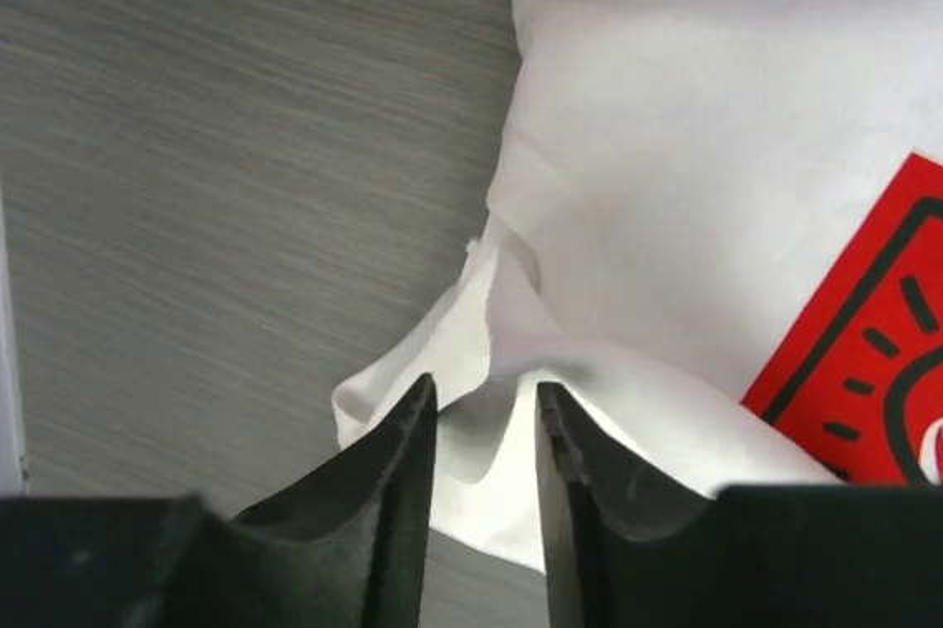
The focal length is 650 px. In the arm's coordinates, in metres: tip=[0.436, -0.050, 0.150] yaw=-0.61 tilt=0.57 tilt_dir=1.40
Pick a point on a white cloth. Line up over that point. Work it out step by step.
White cloth: pixel (738, 68)
Spot straight below the gripper: (576, 242)
Gap right in the picture ≈ 0.055 m
Gap up in the picture ≈ 0.069 m
Picture right, in the arm's axes = (cos(yaw), sin(yaw)) = (cos(-0.61), sin(-0.61)) = (0.820, -0.573)
Picture up, in the arm's axes = (-sin(yaw), cos(yaw)) = (0.573, 0.820)
Move = gap right × picture right + gap up × picture up = 0.055 × (0.820, -0.573) + 0.069 × (0.573, 0.820) = (0.085, 0.025) m
New position = tip + move = (0.436, -0.050) + (0.085, 0.025) = (0.521, -0.025) m
Length of the move = √(0.085² + 0.025²) = 0.089 m
Already lined up (within 0.02 m)? 0.089 ≥ 0.02, so no
